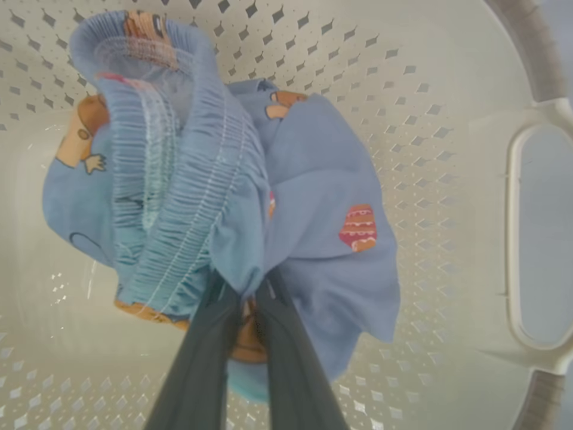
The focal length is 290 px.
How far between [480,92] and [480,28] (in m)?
0.02

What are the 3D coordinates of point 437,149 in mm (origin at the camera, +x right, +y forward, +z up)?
(71, 145, 31)

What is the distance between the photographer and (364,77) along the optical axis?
0.15m

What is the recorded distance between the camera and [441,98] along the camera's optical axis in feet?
0.44

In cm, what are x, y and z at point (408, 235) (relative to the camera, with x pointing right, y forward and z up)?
(6.6, 16.8, -1.1)

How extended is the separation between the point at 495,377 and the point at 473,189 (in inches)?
3.17

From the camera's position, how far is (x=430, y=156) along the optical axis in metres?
0.15

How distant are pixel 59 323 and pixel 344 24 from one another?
0.719 feet

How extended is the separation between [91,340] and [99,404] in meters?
0.04

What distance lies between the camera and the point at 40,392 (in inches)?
5.66

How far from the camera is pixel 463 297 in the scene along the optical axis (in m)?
0.14

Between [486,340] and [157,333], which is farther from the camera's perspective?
[157,333]

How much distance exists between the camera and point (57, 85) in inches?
5.24

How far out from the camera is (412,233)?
0.17m

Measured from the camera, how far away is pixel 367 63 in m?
0.14

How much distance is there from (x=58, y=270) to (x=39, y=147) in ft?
0.24

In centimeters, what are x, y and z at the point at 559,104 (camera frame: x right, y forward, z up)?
(9.6, 10.7, 3.9)

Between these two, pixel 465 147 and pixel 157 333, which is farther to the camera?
pixel 157 333

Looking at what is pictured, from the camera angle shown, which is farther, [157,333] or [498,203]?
[157,333]

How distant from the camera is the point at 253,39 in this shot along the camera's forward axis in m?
0.13

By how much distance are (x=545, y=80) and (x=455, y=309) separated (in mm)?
100
